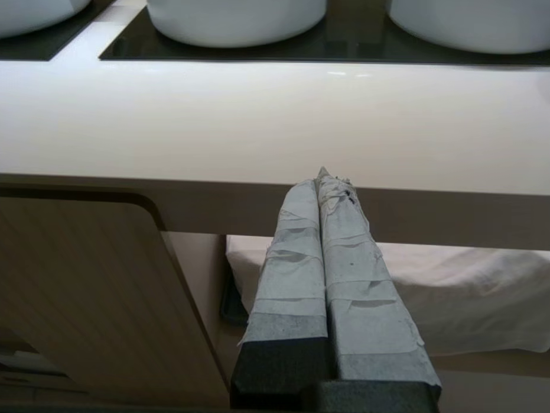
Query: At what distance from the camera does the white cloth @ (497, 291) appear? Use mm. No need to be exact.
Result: about 638 millimetres
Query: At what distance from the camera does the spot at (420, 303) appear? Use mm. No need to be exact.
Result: about 671 millimetres
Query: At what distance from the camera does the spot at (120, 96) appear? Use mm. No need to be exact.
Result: about 523 millimetres
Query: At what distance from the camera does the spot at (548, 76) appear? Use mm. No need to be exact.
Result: about 513 millimetres
